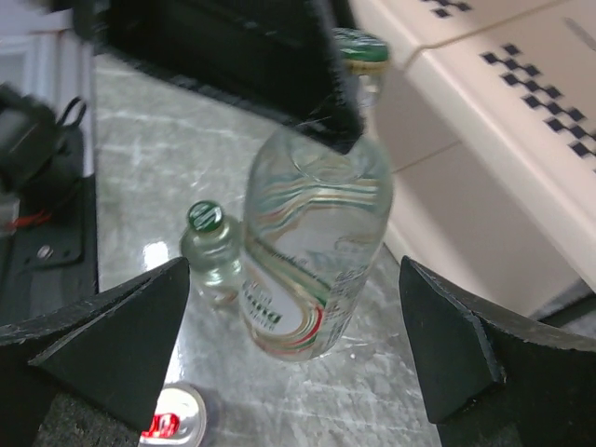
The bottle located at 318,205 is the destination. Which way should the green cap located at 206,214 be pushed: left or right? right
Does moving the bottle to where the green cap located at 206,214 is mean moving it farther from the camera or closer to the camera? farther
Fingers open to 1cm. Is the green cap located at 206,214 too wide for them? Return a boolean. true
